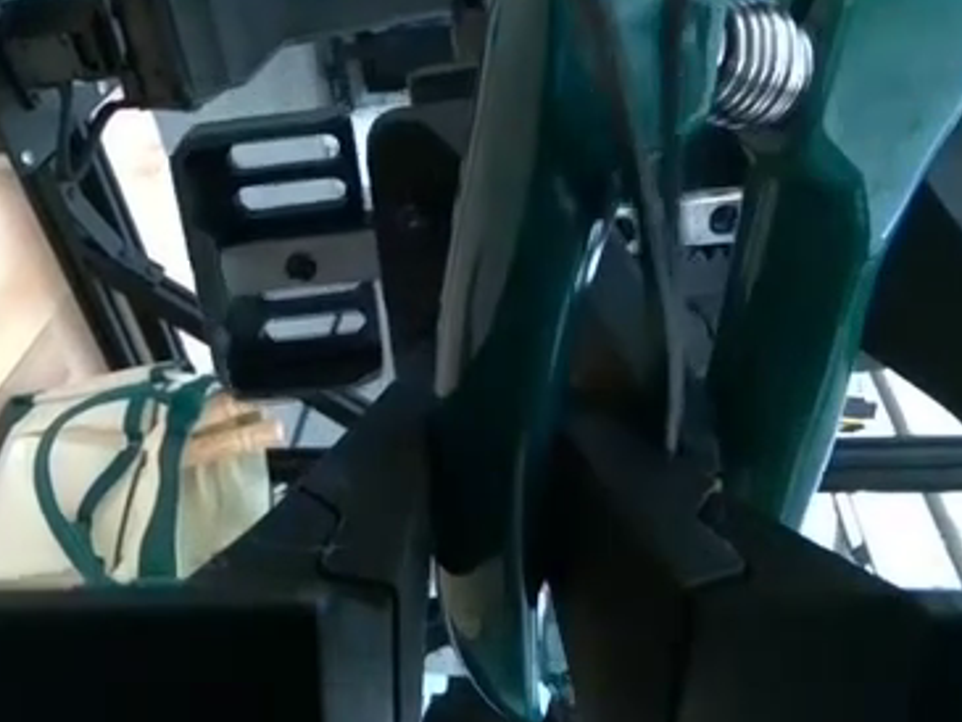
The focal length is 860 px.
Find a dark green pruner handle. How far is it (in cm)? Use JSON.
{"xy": [907, 19], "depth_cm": 7.6}
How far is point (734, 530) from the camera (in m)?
0.067
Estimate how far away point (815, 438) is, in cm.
9.4
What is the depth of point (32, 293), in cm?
55.6
